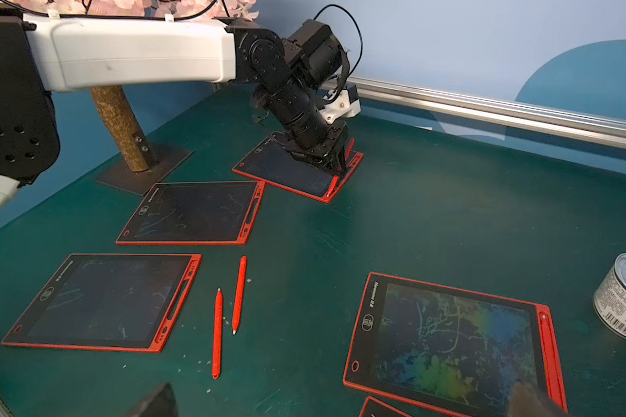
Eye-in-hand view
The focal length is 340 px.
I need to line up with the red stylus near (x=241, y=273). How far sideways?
14.0 cm left

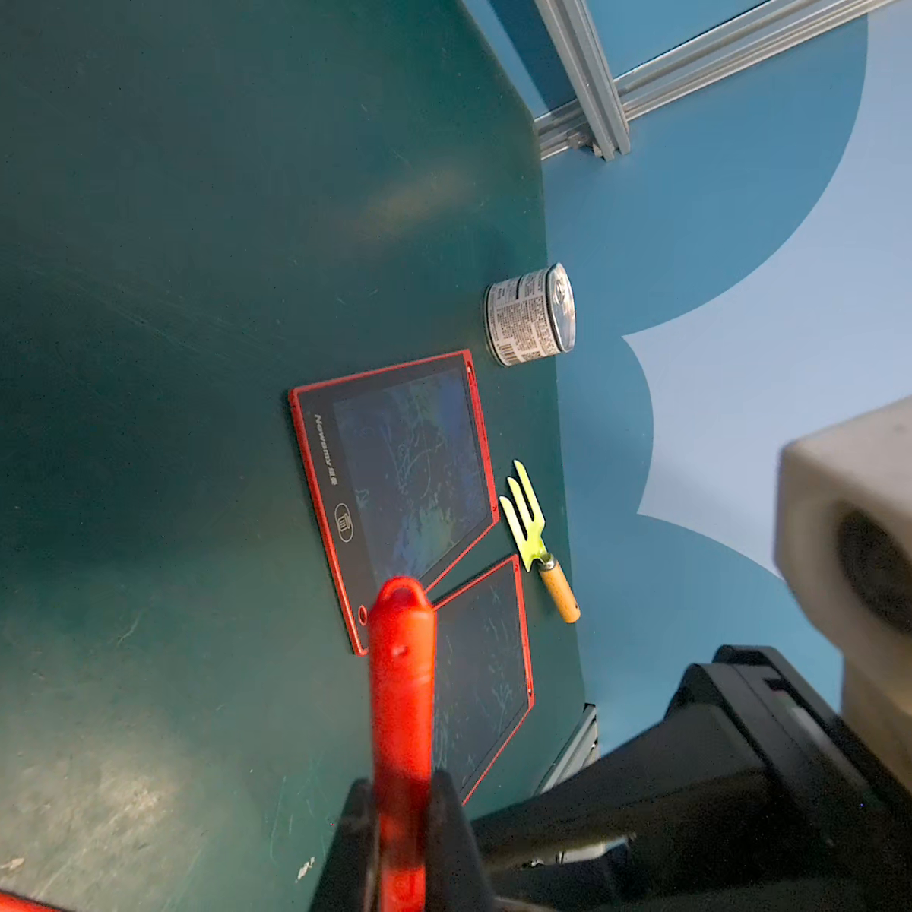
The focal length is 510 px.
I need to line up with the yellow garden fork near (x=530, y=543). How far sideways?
13.5 cm right

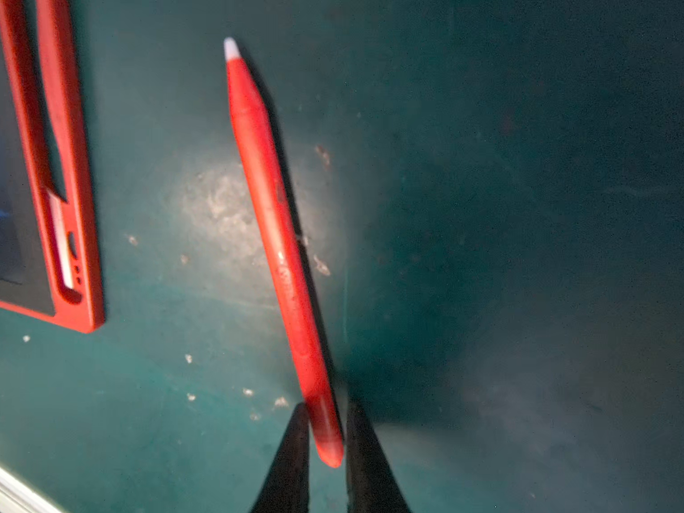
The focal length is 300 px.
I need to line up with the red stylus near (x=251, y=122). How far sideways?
1.6 cm left

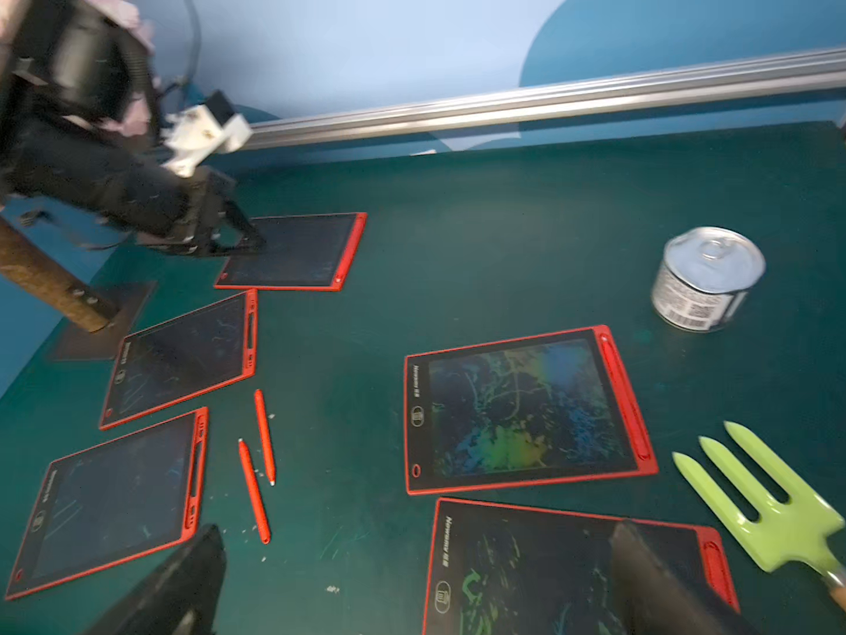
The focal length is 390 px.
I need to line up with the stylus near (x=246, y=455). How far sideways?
18.7 cm left

